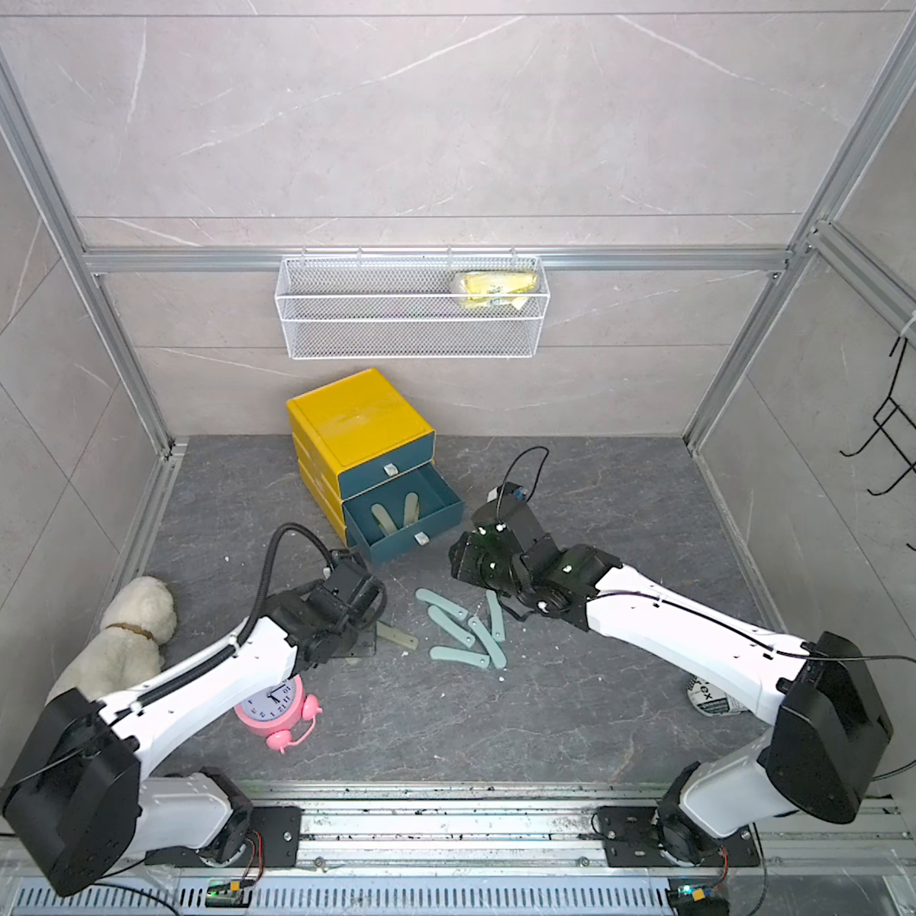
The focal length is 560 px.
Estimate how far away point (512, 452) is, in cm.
121.4
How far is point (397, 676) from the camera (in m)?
0.895
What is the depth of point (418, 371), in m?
1.133
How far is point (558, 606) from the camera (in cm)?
57.7
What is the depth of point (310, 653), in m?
0.586
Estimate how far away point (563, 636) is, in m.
0.941
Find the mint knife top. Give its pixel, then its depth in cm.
(440, 603), 97.6 cm
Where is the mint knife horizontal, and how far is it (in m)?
(455, 655), 0.914 m
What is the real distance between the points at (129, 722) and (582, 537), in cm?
85.3
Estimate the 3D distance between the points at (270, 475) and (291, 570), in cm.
24.7
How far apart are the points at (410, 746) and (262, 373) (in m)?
0.752
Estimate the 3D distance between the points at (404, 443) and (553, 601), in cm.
41.4
